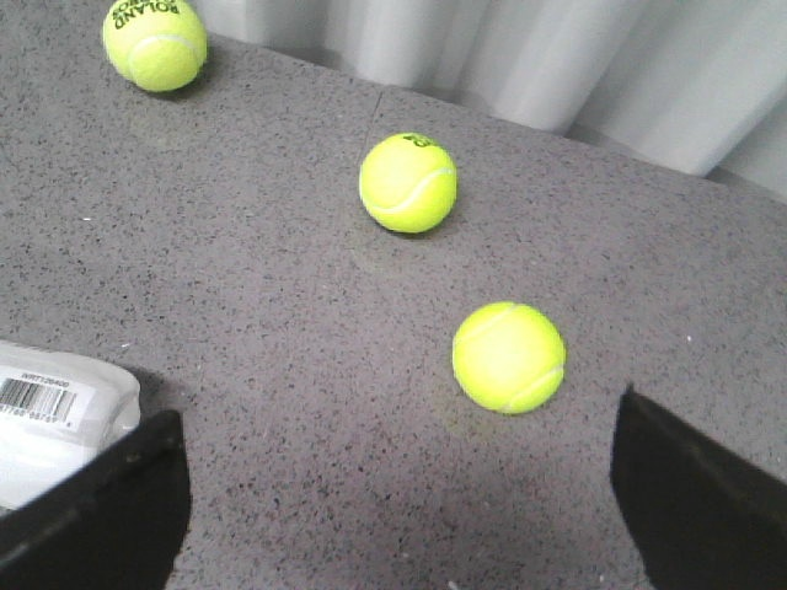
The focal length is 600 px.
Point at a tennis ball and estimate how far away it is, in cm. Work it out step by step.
Location: (509, 350)
Edge pixels: (468, 317), (548, 397)
Size in pixels = √((548 - 468)² + (397 - 317)²) = 113 px
Physical size ≈ 6.5 cm
Depth = focal length × physical size / size in pixels = 600 × 6.5 / 113 = 34.5 cm
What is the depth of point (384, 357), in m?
0.388
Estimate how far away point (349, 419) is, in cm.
36.4
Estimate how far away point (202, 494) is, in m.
0.329
